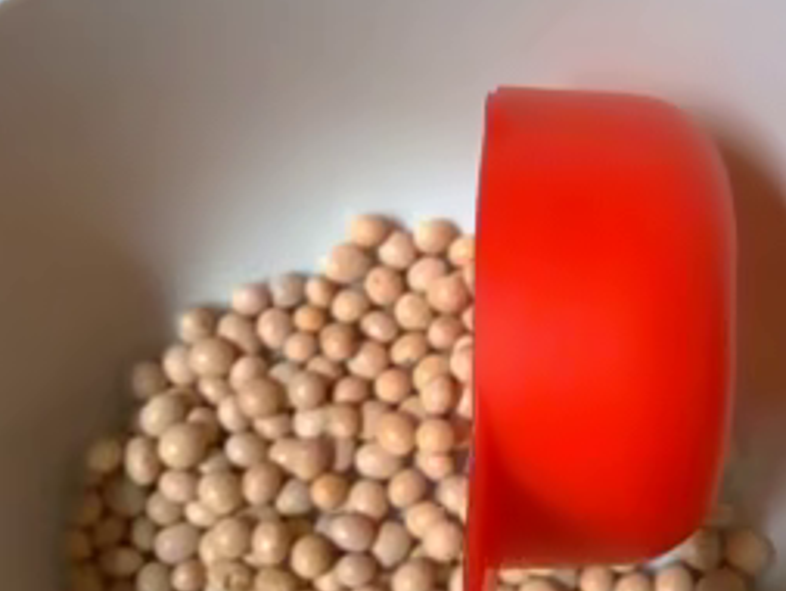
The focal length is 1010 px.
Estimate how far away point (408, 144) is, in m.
0.162
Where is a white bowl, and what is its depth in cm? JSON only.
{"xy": [209, 88], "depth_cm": 14.4}
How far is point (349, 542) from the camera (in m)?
0.162
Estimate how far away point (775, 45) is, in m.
0.126
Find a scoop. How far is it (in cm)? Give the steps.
Pixel: (604, 197)
Endpoints: (473, 398), (727, 408)
Size in pixels = √((727 - 473)² + (408 - 398)²) = 254 px
Real size ≈ 3.0 cm
Depth = focal length × real size / size in pixels = 1010 × 3.0 / 254 = 11.9 cm
